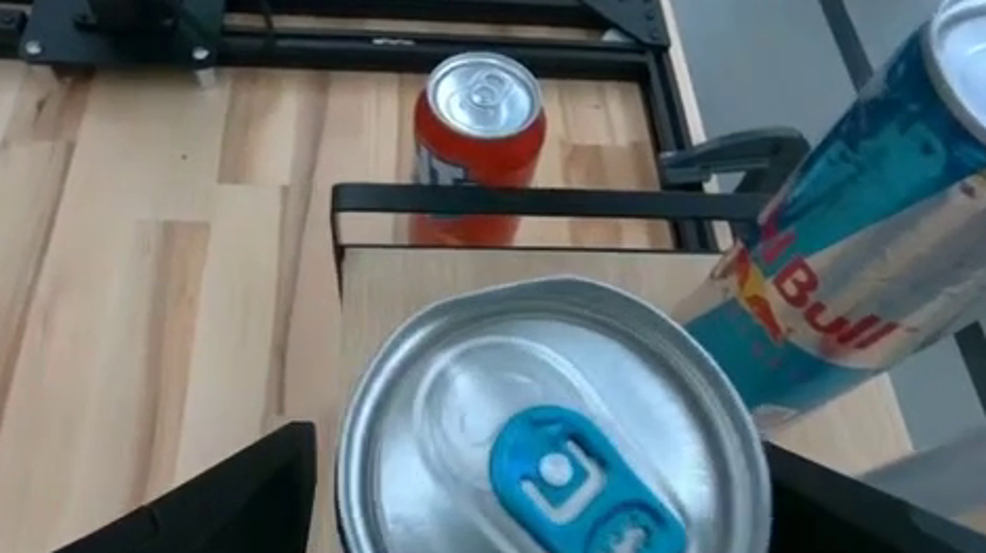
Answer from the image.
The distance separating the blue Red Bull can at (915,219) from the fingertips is 91 millimeters.
